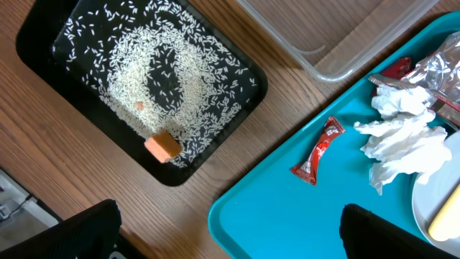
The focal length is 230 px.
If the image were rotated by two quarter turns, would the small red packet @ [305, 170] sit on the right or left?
Left

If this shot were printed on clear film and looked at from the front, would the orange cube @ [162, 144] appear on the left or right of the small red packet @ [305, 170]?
Left

